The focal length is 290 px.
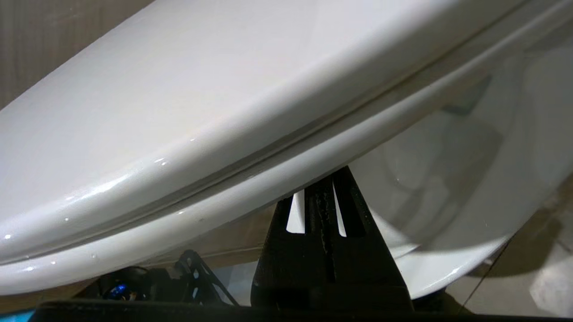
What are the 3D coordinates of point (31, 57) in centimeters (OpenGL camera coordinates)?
(-46.9, 19.0, -51.8)

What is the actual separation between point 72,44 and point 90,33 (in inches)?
1.53

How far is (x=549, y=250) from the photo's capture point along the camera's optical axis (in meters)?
0.56

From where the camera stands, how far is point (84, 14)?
534 mm

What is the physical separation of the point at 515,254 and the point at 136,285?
0.81m

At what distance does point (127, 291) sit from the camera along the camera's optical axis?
0.59 meters

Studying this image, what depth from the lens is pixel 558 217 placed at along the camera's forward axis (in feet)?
1.79

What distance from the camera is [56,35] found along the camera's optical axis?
0.53m

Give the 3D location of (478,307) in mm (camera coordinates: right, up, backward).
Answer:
(427, -329, -642)

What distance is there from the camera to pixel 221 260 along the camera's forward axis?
1048 millimetres

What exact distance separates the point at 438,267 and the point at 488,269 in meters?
0.50

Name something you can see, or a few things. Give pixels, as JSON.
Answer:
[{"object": "bowl", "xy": [447, 179]}]

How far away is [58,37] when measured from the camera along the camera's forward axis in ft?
1.73

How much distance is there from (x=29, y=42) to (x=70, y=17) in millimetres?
83

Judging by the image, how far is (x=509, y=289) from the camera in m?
0.60
